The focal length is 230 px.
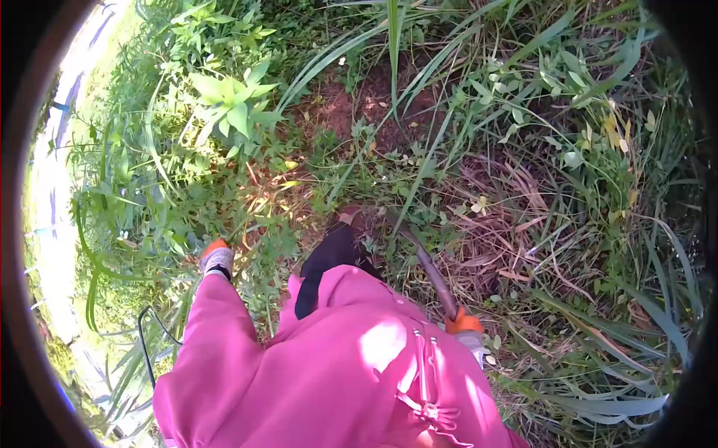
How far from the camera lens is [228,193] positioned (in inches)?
30.26

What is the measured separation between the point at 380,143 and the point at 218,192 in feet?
2.68

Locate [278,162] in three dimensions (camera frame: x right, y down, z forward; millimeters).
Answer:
(-311, -198, 709)

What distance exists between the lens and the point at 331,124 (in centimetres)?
107.1

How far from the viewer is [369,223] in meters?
1.16

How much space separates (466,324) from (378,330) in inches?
15.72

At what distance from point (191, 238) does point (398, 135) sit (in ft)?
3.64

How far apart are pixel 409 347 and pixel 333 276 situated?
0.25 meters

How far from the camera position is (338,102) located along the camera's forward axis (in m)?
1.04

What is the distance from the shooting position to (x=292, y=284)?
1.314 feet

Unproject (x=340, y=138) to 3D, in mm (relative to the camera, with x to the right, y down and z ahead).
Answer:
(-153, -422, 1104)

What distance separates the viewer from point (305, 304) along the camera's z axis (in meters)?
0.36

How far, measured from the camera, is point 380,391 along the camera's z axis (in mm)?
154

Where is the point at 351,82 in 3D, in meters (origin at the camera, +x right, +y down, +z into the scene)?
(-0.084, -0.592, 0.843)

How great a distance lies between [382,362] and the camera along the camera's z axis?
18.6cm

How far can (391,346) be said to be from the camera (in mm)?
206
